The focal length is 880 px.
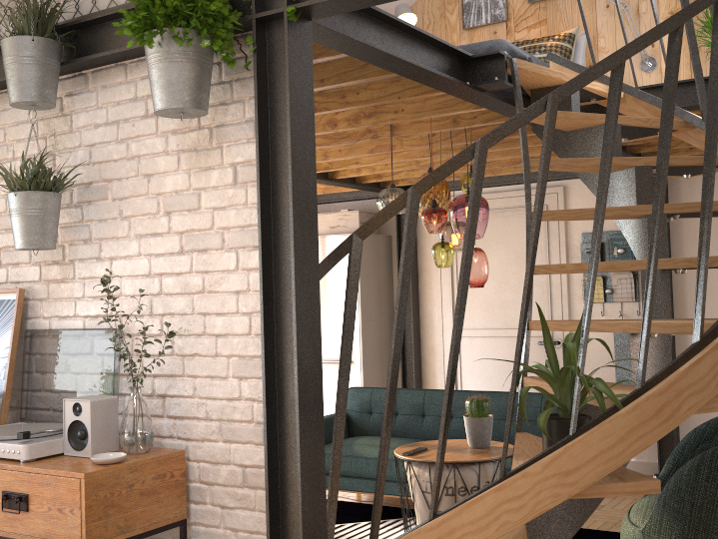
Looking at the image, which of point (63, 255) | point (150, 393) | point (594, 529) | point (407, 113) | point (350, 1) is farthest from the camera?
point (594, 529)

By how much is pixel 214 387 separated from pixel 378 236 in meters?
5.02

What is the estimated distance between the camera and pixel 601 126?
403cm

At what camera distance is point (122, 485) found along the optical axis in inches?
109

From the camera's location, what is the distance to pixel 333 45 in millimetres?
3111

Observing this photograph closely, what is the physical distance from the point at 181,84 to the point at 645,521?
8.30ft

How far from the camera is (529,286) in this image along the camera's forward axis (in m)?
2.68

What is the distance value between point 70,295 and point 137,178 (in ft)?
1.82

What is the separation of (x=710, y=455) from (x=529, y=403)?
2.43 m

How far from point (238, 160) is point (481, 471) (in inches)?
92.6

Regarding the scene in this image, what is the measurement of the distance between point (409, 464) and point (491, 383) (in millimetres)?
3051

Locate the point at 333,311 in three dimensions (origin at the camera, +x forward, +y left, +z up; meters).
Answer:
(7.76, 0.23, -0.37)

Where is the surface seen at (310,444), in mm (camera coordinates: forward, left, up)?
(2721, 150, -537)

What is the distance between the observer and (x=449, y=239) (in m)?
5.14

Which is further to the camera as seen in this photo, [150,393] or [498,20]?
[498,20]

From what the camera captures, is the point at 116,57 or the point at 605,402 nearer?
the point at 605,402

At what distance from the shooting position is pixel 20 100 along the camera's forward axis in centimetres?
316

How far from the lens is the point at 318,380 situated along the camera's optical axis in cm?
277

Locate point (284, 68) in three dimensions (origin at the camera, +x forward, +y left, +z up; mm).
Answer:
(2790, 236, 636)

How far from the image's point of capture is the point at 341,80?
380 cm

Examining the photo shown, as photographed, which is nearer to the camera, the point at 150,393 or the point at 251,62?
the point at 251,62

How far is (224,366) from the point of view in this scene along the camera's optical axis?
297 centimetres

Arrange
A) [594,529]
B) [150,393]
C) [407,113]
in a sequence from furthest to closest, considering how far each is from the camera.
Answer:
[594,529] → [407,113] → [150,393]
